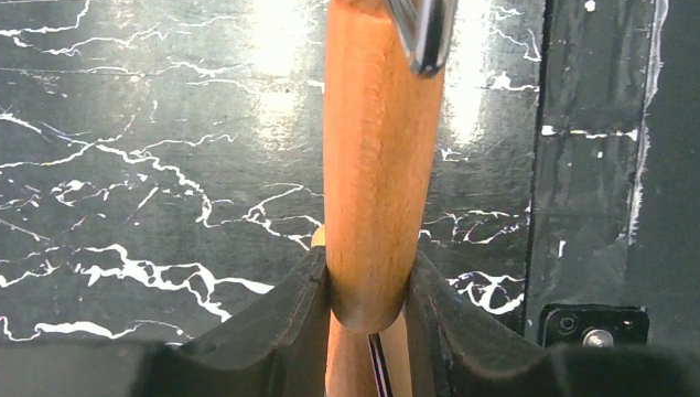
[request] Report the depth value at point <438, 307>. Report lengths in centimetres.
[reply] 9.4 centimeters
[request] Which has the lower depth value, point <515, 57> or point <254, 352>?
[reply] point <254, 352>
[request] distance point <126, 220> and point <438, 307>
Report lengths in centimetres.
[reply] 26.1 centimeters
